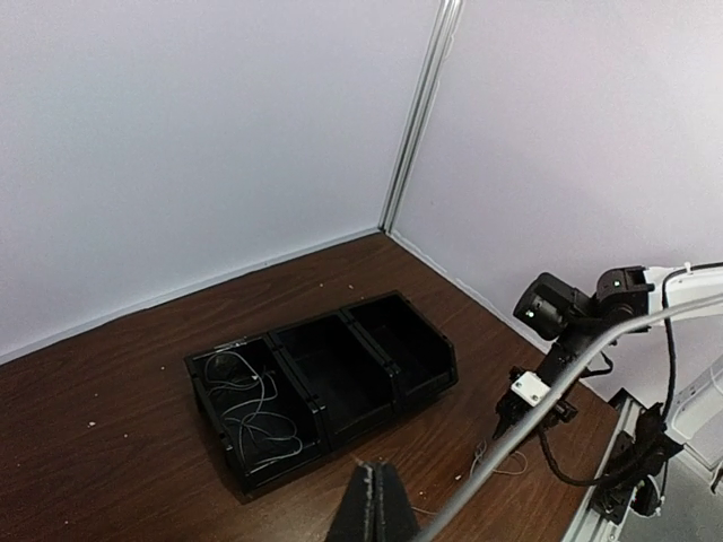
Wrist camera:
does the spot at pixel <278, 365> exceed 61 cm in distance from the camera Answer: no
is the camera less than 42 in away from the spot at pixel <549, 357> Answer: yes
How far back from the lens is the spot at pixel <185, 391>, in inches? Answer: Its depth is about 18.9 in.
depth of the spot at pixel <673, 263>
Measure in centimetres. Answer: It's about 53.5 cm away.
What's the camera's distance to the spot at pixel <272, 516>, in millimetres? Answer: 378 mm.
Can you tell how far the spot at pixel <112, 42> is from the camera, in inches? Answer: I'd estimate 13.2 in.
